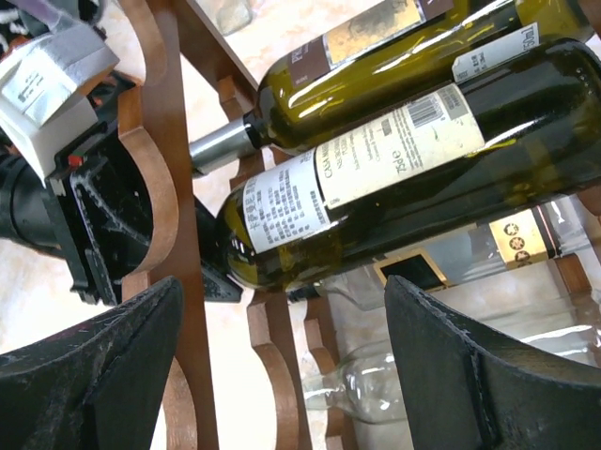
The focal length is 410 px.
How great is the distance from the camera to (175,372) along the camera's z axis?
6.46 inches

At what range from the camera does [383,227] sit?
0.212m

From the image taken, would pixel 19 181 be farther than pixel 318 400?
No

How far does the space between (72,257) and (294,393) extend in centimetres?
15.6

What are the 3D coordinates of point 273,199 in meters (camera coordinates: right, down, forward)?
(-0.015, -0.014, 0.223)

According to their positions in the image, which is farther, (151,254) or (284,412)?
(284,412)

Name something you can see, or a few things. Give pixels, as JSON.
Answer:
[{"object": "clear glass bottle", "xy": [479, 272]}]

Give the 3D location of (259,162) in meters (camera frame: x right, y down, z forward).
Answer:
(-0.032, -0.048, 0.314)

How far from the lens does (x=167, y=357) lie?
4.99 inches

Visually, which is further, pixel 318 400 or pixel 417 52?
pixel 318 400

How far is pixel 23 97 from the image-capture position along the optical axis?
18.2cm

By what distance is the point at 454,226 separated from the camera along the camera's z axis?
0.212 meters

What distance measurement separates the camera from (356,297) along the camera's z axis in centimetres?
36.3

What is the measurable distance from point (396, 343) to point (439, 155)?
10.1 centimetres

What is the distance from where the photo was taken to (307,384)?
376mm

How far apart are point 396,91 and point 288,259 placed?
0.128 meters

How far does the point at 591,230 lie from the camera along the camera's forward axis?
0.241m

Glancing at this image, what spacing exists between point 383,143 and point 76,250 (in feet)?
0.587
